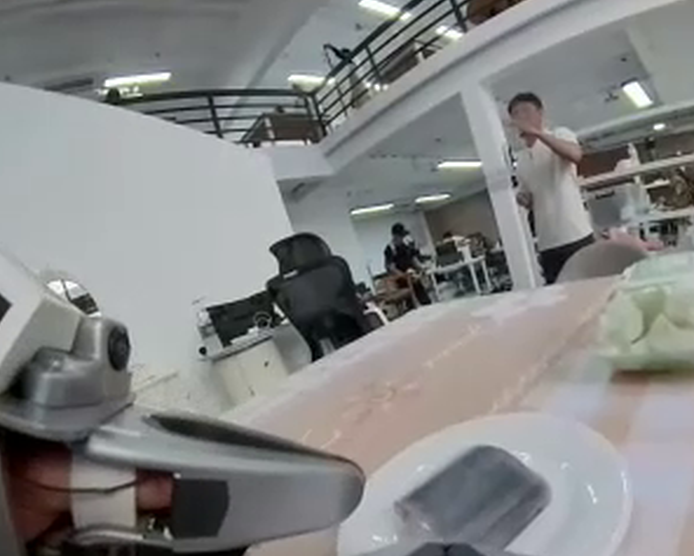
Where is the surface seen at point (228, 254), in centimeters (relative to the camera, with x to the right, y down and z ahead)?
(-79.1, -16.8, 247.0)

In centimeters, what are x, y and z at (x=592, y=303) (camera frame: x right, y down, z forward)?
(31.9, 2.1, 39.5)

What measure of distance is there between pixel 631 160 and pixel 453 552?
333.1cm

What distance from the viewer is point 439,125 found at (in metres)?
3.903

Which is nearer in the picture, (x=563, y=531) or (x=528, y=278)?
(x=563, y=531)

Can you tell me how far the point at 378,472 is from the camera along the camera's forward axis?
0.647 feet

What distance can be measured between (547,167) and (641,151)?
1.891m

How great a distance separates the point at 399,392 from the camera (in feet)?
1.157

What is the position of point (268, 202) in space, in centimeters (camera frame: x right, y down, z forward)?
(-60.0, -57.2, 282.8)

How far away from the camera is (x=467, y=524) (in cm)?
12.2

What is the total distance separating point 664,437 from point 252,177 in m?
2.944

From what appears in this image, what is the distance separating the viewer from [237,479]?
0.096 metres

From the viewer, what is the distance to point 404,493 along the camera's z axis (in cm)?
16.3

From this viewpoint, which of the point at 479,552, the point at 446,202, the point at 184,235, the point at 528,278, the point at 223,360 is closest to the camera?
the point at 479,552

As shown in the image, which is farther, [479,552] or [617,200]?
[617,200]

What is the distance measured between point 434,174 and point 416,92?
1.368 m

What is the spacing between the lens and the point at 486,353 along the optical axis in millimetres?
369

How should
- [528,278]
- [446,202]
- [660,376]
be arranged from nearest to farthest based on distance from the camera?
1. [660,376]
2. [528,278]
3. [446,202]

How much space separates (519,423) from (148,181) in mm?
2645

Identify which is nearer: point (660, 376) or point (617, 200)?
point (660, 376)

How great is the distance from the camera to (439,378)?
1.144ft

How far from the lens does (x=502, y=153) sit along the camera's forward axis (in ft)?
9.874

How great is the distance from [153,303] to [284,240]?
3.306 feet
